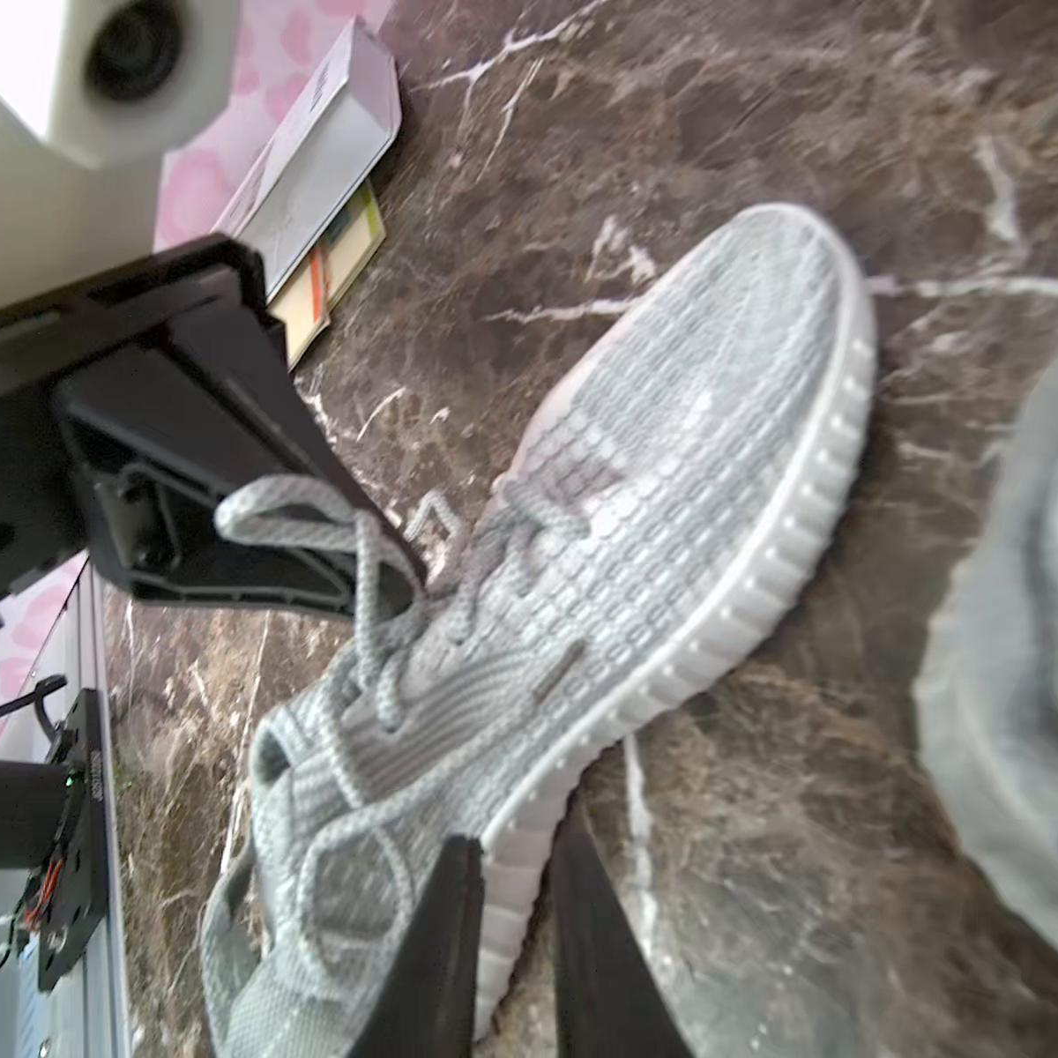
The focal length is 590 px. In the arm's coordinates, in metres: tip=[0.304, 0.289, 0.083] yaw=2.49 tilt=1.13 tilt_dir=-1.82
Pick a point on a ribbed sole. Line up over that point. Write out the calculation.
Ribbed sole: at (756, 592)
Going straight down, the gripper lands at: (703, 878)
Offset right in the picture ≈ 0.032 m
Offset up in the picture ≈ 0.053 m
Picture right, in the arm's axes = (cos(yaw), sin(yaw)) = (cos(2.49), sin(2.49)) = (-0.795, 0.606)
Picture up, in the arm's axes = (-sin(yaw), cos(yaw)) = (-0.606, -0.795)
Move = offset right × picture right + offset up × picture up = 0.032 × (-0.795, 0.606) + 0.053 × (-0.606, -0.795) = (-0.058, -0.023) m
Target = tip + move = (0.304, 0.289) + (-0.058, -0.023) = (0.246, 0.266) m
Length of the move = √((-0.058)² + (-0.023)²) = 0.062 m
Already lined up (within 0.02 m)? 0.062 ≥ 0.02, so no
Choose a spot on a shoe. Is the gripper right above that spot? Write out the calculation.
Shoe: at (632, 563)
Going straight down, the gripper lands at: (703, 878)
Offset right in the picture ≈ 0.010 m (measured parallel to the ground, though from here the point appears left of the landing spot)
Offset up in the picture ≈ 0.061 m
Picture right, in the arm's axes = (cos(yaw), sin(yaw)) = (cos(2.49), sin(2.49)) = (-0.795, 0.606)
Picture up, in the arm's axes = (-sin(yaw), cos(yaw)) = (-0.606, -0.795)
Move = offset right × picture right + offset up × picture up = 0.010 × (-0.795, 0.606) + 0.061 × (-0.606, -0.795) = (-0.045, -0.042) m
Target = tip + move = (0.304, 0.289) + (-0.045, -0.042) = (0.259, 0.247) m
Length of the move = √((-0.045)² + (-0.042)²) = 0.062 m
Lined up (within 0.02 m)? 0.062 ≥ 0.02, so no
